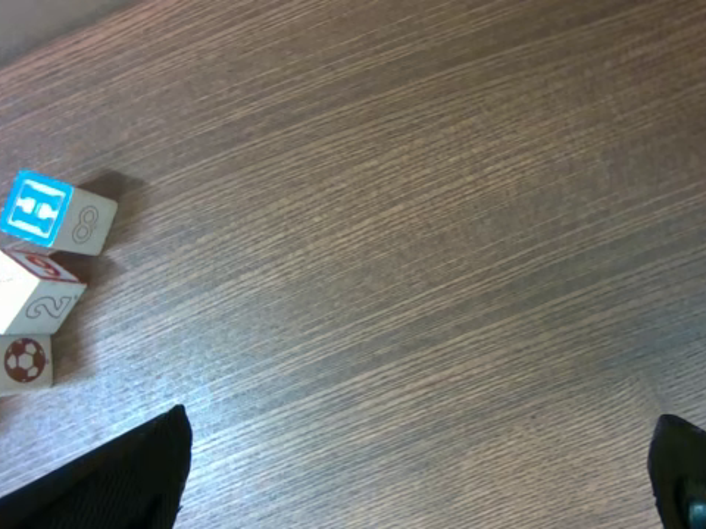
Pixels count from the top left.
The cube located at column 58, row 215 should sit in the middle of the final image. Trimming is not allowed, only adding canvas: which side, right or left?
left
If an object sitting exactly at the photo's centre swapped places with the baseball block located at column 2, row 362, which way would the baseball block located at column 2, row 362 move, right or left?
right
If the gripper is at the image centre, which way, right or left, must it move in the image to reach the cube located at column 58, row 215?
left
